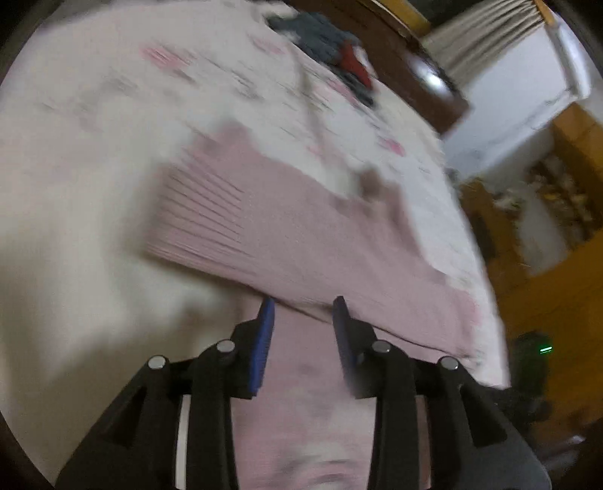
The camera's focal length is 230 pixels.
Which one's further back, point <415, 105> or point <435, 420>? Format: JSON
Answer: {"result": "point <415, 105>"}
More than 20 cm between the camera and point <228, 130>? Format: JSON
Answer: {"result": true}
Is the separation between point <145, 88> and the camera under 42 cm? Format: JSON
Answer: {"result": true}
